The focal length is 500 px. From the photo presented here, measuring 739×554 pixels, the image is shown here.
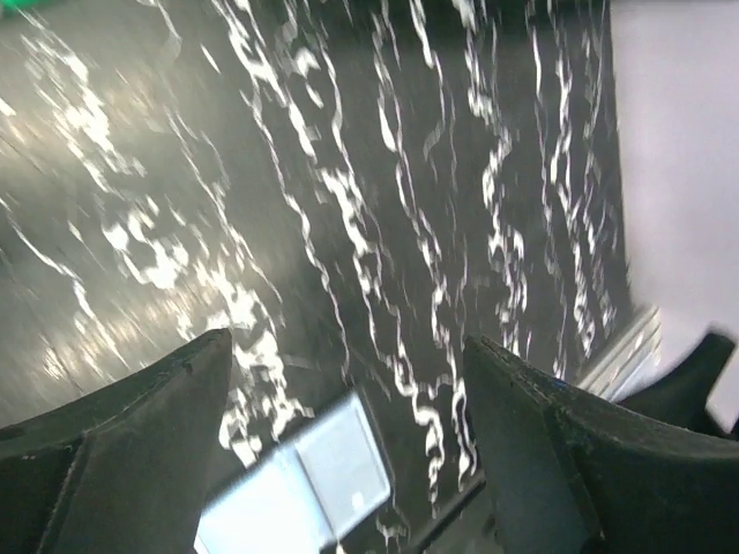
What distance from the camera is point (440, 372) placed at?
1.419 feet

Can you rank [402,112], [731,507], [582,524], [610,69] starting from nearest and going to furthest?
[731,507] < [582,524] < [402,112] < [610,69]

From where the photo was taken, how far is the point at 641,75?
1.939 feet

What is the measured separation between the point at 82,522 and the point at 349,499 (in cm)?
32.8

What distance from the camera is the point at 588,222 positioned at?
0.566m

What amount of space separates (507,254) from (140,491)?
42.7cm

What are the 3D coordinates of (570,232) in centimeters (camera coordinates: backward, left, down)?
(-54.4, -21.6, -4.8)

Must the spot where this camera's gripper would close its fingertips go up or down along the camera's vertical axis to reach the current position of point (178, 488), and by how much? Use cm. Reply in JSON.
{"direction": "down", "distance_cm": 2.6}

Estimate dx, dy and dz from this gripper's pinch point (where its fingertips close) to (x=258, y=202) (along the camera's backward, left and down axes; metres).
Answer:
(-0.149, 0.059, -0.064)

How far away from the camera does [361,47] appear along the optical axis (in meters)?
0.332

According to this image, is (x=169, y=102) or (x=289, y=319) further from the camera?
(x=289, y=319)

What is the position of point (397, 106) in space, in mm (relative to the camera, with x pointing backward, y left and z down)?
(-360, -20, -122)

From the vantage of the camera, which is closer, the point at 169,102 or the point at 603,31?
the point at 169,102

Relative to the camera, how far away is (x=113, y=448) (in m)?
0.076

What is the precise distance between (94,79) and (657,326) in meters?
0.758

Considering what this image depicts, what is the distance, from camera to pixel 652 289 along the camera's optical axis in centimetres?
70.9

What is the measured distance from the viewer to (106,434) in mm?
75

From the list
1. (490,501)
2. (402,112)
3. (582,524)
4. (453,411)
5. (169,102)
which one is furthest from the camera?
(490,501)

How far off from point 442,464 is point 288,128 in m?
0.323

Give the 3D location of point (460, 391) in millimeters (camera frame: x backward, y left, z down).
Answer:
(-454, -82, 104)

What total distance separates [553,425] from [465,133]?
0.360m

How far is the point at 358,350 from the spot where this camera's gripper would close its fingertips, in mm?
221

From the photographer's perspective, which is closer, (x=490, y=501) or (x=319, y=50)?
(x=319, y=50)

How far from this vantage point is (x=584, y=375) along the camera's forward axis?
616 mm

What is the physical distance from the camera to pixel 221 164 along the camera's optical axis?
0.918ft

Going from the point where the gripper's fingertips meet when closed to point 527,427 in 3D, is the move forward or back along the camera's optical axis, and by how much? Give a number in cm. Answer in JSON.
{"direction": "back", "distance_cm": 5.2}

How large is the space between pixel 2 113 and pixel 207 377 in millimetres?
176
